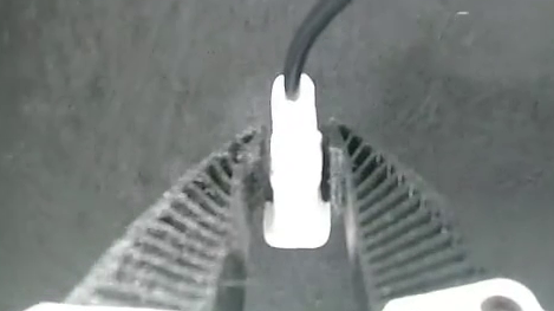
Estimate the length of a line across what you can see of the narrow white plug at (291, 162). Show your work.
True size ≈ 1.2 cm
Edge pixels: (269, 162), (323, 162)
Apparent size = 323 - 269 = 54 px
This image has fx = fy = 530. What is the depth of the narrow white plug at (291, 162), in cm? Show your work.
Distance = focal length · true size / apparent size = 530 · 1.2 / 54 = 11.8 cm
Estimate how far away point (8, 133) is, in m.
0.163
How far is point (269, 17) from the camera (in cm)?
16.6
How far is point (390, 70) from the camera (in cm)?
16.7
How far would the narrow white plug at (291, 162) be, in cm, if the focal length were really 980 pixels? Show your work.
Distance = focal length · true size / apparent size = 980 · 1.2 / 54 = 21.8 cm
